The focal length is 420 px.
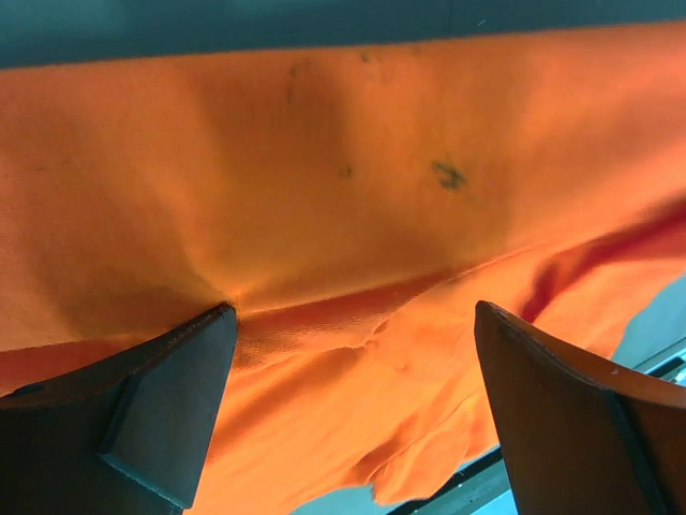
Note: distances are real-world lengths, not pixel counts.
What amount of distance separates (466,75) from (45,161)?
10.6 centimetres

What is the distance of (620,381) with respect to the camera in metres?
0.078

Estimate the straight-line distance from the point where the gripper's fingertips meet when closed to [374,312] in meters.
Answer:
0.012

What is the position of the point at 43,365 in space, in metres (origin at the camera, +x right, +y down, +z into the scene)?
(-0.086, 0.030, 0.117)

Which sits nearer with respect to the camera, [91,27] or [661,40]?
[91,27]

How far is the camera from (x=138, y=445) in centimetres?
8.5

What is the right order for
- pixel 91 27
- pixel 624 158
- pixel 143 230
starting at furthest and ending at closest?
pixel 624 158, pixel 143 230, pixel 91 27

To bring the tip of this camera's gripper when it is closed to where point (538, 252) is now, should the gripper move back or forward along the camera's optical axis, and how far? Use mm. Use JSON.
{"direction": "forward", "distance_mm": 37}

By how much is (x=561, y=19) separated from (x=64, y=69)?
0.131 meters

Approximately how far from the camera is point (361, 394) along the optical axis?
21.0 cm

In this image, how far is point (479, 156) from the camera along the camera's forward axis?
0.444ft

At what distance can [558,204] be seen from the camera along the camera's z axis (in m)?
0.160

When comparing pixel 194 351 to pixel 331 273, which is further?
pixel 331 273

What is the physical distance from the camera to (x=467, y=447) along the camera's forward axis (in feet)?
1.134

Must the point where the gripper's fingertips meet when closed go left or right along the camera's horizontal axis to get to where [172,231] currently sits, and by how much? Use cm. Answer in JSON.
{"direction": "left", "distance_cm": 4.7}

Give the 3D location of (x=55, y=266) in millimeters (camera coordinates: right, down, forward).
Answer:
(-71, 2, 100)

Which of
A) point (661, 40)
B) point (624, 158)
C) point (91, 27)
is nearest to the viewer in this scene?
point (91, 27)

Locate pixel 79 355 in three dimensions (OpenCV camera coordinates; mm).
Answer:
(-78, 28, 120)

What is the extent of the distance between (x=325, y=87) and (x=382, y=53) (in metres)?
0.017

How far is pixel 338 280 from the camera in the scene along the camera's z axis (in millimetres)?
145

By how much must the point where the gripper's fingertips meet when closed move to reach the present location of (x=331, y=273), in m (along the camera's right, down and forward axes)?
(-0.007, -0.014, -0.008)

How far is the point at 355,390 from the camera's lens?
204 millimetres

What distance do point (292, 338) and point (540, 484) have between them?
0.087 m

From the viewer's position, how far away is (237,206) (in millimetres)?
113

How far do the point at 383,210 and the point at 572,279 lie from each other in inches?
5.25

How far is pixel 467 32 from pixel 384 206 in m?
0.054

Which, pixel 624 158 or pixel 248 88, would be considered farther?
pixel 624 158
